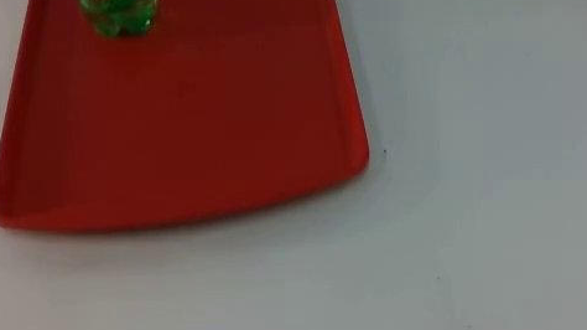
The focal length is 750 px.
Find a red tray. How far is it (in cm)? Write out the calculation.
Location: (224, 112)
Edge pixels: (12, 87), (341, 33)
Size in pixels = √((341 - 12)² + (87 - 33)²) = 333 px
Physical size ≈ 25.5 cm
Distance = focal length × physical size / size in pixels = 750 × 25.5 / 333 = 57.4 cm
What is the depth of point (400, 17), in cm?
62.2
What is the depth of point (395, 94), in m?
0.564
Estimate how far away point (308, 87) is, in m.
0.573
